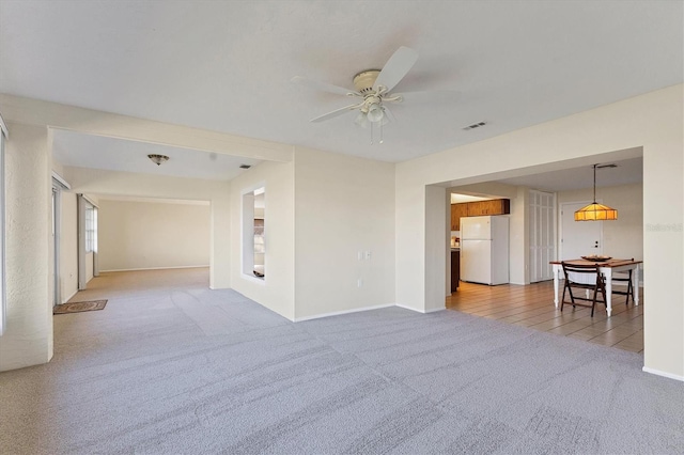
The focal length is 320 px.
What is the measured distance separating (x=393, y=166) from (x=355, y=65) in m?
3.43

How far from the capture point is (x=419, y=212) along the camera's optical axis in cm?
532

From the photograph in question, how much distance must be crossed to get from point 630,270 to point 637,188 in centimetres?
340

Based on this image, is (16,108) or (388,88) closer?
(388,88)

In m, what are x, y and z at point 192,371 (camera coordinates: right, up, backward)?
(-1.40, -1.35, -3.00)

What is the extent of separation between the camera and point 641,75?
102 inches

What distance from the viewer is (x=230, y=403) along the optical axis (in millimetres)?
2426

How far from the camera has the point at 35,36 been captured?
2.09m

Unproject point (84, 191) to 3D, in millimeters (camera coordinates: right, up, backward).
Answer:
(-5068, 706, -6293)

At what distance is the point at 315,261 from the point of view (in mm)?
4848

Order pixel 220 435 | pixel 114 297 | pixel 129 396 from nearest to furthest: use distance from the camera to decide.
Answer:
1. pixel 220 435
2. pixel 129 396
3. pixel 114 297

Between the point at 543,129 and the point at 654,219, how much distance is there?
1403 millimetres

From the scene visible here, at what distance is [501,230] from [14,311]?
350 inches

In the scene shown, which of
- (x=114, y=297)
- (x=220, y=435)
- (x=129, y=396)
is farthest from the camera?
(x=114, y=297)

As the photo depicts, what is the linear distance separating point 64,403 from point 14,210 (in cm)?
188

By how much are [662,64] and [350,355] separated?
362 cm

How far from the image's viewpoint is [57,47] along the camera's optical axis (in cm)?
221

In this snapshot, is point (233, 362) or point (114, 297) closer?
point (233, 362)

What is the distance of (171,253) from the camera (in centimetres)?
1227

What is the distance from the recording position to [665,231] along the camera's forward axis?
2.84 meters

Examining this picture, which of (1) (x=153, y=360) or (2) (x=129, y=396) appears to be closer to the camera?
(2) (x=129, y=396)

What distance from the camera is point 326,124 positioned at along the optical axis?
3.77 m

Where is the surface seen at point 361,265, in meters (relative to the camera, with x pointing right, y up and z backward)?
(0.33, -0.64, -5.34)
